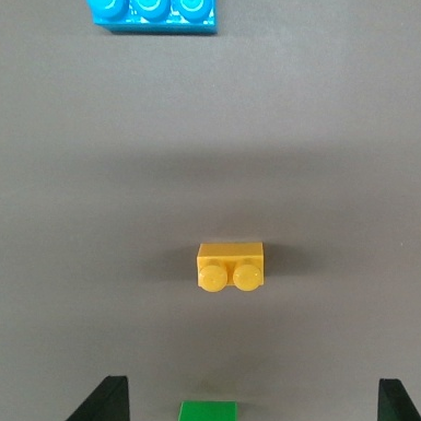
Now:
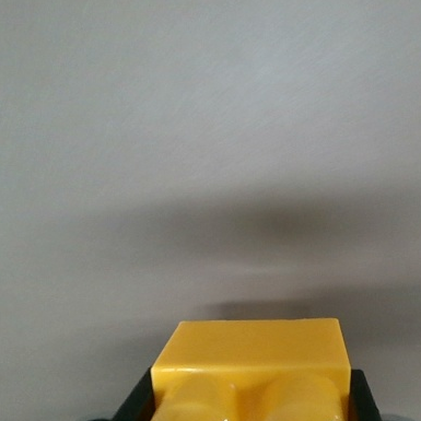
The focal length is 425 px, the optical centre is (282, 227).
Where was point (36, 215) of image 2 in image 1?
[170, 178]
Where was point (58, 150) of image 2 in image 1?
[186, 149]
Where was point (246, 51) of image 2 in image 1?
[283, 118]
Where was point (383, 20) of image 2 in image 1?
[347, 113]
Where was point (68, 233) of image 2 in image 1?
[184, 189]
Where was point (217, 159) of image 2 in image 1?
[261, 164]
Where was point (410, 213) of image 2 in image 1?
[345, 202]
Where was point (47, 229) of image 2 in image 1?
[174, 185]
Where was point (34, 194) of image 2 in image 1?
[171, 168]
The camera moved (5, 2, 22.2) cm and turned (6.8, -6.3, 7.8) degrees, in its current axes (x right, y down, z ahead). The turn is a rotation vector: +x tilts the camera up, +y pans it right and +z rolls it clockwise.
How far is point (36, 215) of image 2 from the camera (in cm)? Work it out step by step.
Same point in image 1: (170, 178)
Lens distortion: small
With the camera's turn undone = (170, 178) rotated by (-6.8, 6.3, -7.8) degrees = (217, 241)
Shift in x = 217 - 36 = 181 px
Pixels from centre = 217 - 282 = -65 px
Depth = (focal length * move right - pixels from centre * move ahead) / shift = (425 * 5 - (-65) * 22.2) / 181 = (2125 - (-1443)) / 181 = 3568 / 181 = 19.7 cm
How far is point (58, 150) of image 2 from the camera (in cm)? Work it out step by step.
Same point in image 1: (186, 149)
Lens distortion: small
With the camera's turn undone = (186, 149) rotated by (-6.8, 6.3, -7.8) degrees = (229, 211)
Shift in x = 229 - 58 = 171 px
Pixels from centre = 229 - 282 = -53 px
Depth = (focal length * move right - pixels from centre * move ahead) / shift = (425 * 5 - (-53) * 22.2) / 171 = (2125 - (-1176.6)) / 171 = 3301.6 / 171 = 19.3 cm
